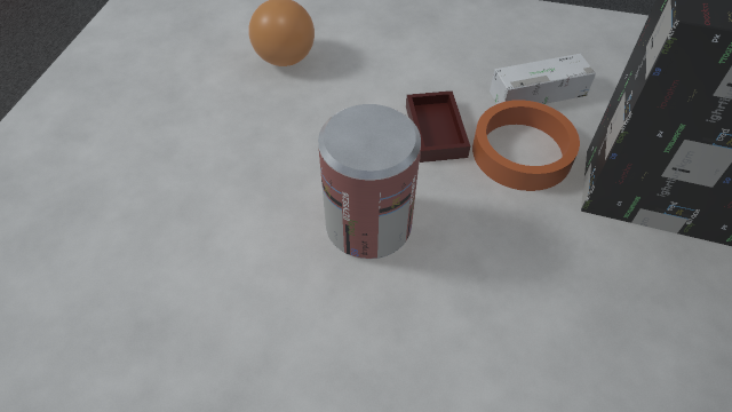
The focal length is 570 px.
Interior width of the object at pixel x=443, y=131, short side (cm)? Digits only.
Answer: 3.8
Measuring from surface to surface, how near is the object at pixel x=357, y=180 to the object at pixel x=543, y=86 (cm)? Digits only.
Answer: 15.7
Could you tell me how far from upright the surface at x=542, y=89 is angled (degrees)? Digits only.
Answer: 1
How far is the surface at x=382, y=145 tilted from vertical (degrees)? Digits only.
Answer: 90
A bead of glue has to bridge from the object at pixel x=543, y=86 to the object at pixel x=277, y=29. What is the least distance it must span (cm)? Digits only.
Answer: 19.0
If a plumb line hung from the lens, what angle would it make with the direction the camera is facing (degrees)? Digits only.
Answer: 37
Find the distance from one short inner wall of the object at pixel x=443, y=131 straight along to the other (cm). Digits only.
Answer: 6.8
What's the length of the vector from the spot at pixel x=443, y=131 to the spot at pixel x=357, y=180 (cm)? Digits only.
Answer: 19.4
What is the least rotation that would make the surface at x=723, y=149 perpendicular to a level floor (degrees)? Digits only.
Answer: 0
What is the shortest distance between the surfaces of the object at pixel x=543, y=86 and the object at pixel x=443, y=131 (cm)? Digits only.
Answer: 4.5
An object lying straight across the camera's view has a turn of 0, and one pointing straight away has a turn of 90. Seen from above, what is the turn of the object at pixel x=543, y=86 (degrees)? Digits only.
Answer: 15
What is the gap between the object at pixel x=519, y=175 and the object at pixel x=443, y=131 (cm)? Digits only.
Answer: 0.6
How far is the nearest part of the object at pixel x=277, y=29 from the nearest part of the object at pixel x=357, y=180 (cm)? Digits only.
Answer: 17.0
